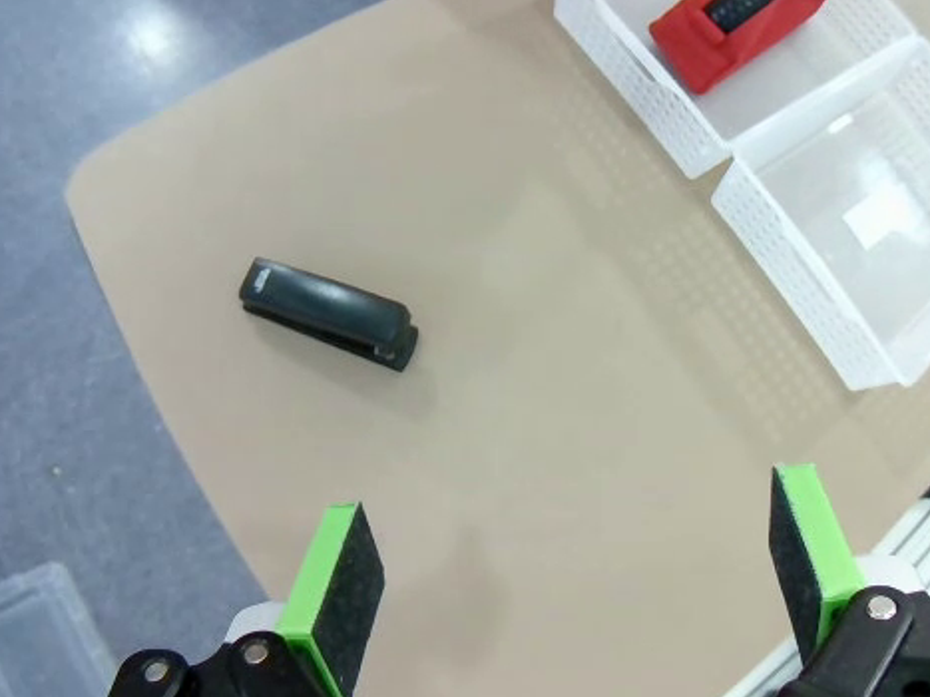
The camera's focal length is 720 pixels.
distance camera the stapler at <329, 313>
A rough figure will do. It's roughly 17 inches from the lens.
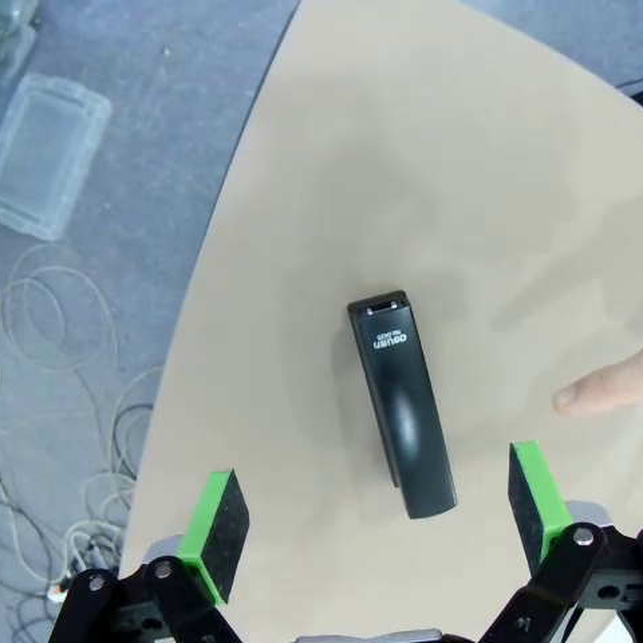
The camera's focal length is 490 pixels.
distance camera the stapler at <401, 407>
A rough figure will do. It's roughly 9 inches from the lens.
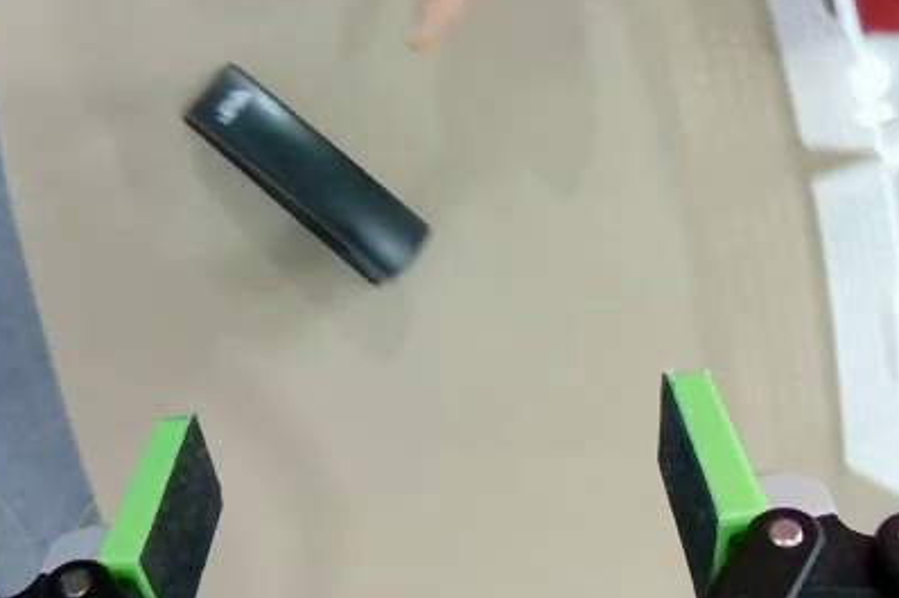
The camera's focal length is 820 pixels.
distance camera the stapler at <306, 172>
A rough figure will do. It's roughly 13 inches from the lens.
